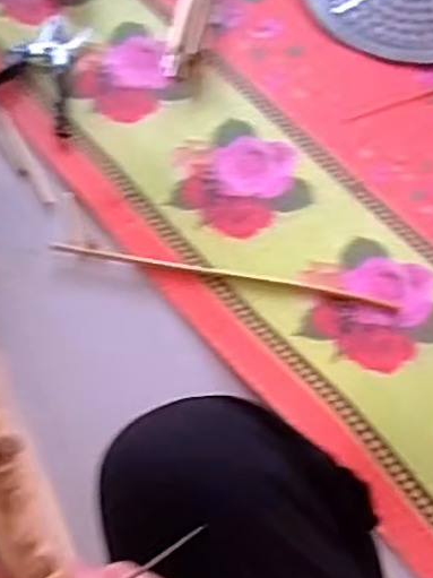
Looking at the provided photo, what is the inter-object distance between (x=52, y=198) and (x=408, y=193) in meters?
0.428

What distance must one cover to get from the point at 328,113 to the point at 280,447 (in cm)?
70.3

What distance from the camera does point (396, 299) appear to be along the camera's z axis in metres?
0.848

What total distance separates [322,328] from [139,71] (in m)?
0.442

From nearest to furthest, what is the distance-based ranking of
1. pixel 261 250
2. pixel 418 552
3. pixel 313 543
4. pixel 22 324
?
pixel 313 543 < pixel 418 552 < pixel 22 324 < pixel 261 250

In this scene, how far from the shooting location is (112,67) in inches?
41.07

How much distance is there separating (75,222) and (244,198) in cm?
20.5

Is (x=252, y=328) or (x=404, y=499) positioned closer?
(x=404, y=499)

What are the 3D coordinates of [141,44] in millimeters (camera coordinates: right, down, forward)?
(-102, -326, 1078)

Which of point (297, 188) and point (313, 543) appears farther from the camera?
point (297, 188)

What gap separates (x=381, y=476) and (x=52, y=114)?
606mm

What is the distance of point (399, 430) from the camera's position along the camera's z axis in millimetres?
776

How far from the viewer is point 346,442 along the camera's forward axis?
2.465 feet

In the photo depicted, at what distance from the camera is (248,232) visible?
912mm

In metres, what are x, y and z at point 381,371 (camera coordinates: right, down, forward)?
(0.174, 0.088, 0.803)

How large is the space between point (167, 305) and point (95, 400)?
139 millimetres

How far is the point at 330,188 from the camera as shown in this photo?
943mm

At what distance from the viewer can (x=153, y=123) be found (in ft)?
3.263

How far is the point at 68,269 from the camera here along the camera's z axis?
0.864 meters

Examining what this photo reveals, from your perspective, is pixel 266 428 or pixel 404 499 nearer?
pixel 266 428

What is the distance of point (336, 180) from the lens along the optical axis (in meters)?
0.952

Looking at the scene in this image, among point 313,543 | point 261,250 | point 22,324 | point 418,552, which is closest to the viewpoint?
point 313,543

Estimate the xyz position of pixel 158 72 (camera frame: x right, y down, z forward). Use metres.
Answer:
(-0.076, -0.279, 1.038)
